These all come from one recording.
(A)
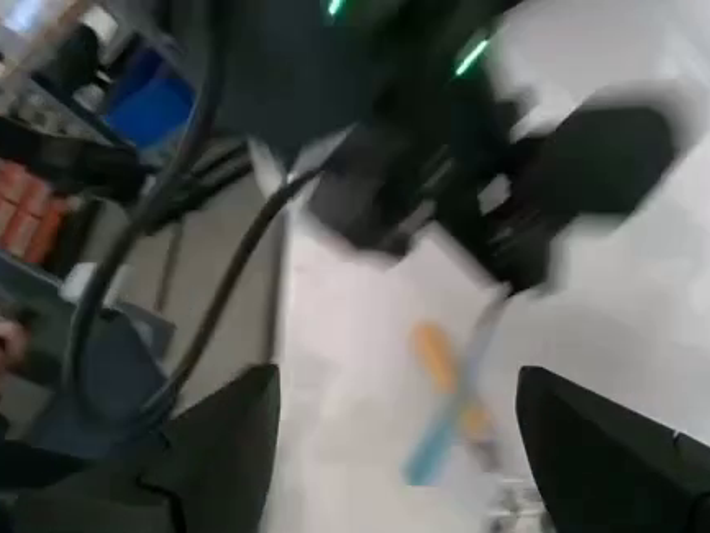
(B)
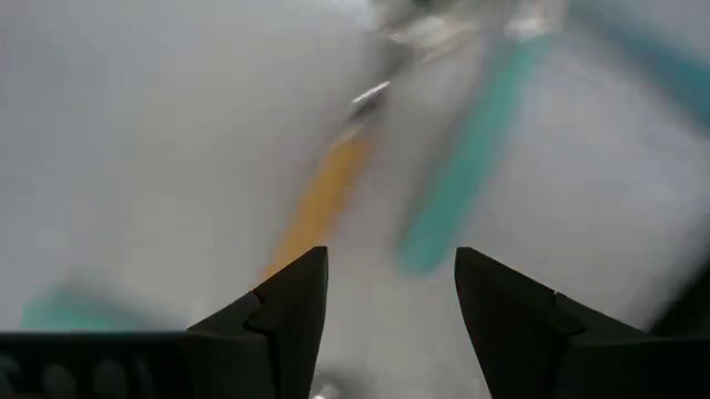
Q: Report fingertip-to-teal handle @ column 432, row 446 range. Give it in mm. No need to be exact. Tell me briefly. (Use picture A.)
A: 237mm from the fingertips.
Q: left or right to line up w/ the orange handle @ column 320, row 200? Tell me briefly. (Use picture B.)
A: It's left for the orange handle @ column 320, row 200.
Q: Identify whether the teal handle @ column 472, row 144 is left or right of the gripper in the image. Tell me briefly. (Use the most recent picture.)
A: The teal handle @ column 472, row 144? right.
